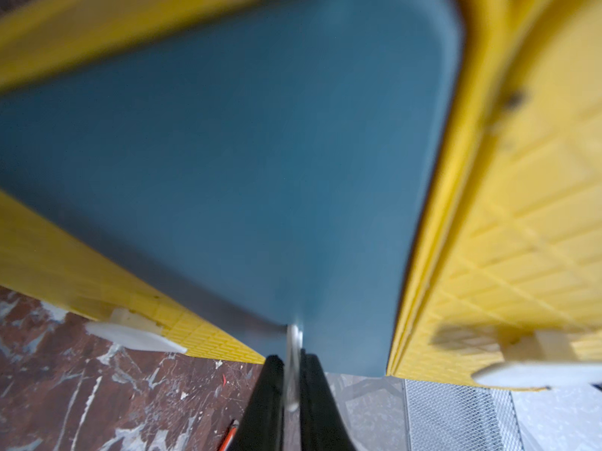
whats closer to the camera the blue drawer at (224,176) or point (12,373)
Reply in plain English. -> the blue drawer at (224,176)
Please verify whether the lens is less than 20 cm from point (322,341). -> yes
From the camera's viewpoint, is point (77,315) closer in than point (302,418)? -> no
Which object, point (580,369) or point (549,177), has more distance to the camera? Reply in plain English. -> Point (580,369) is the more distant one.
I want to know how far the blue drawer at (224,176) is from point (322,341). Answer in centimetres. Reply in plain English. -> Best guess: 8.4 cm.
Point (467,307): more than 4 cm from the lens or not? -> yes
